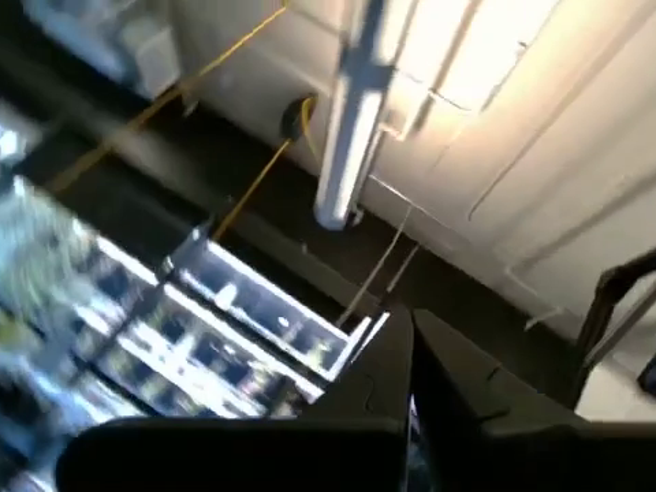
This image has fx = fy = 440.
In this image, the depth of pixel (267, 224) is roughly 3.2 meters.
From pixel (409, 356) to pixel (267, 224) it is 3.2 meters.
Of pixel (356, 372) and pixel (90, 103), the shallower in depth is pixel (356, 372).
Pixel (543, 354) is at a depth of 3.0 meters.
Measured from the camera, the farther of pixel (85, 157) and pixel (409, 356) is pixel (85, 157).
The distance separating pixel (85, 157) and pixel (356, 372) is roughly 3.7 meters.
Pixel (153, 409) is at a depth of 3.2 meters.
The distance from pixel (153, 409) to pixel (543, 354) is 2.8 meters.
